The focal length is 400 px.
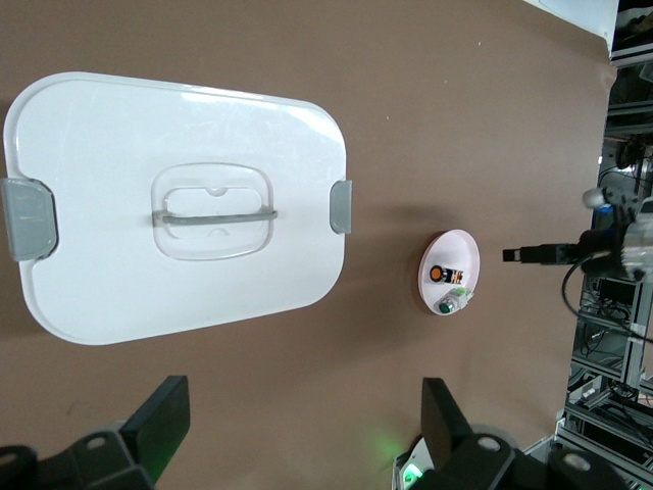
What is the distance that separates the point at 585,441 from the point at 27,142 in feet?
5.261

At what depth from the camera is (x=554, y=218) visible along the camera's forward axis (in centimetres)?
106.8

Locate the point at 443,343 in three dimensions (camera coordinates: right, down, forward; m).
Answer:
(0.253, 0.210, 0.880)

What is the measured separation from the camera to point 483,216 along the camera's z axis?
89.0 centimetres

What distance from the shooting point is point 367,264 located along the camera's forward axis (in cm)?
72.2

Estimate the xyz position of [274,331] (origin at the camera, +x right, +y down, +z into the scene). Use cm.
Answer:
(-8.8, 13.1, 63.3)

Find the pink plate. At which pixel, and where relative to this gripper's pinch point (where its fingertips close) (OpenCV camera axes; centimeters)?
(448, 275), offset (25.6, -0.9, 65.5)

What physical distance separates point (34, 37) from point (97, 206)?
231mm

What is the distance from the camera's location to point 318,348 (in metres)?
0.688

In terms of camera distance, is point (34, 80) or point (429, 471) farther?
point (34, 80)

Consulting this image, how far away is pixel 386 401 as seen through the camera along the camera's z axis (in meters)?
0.806

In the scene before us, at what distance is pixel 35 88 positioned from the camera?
0.307m

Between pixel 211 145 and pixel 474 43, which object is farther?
pixel 474 43

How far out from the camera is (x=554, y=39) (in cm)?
93.7

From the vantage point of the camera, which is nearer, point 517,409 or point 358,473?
point 358,473

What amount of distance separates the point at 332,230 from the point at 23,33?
385mm

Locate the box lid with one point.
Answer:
(180, 204)

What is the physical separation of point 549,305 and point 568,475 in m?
1.190

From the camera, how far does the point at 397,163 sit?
0.723 metres
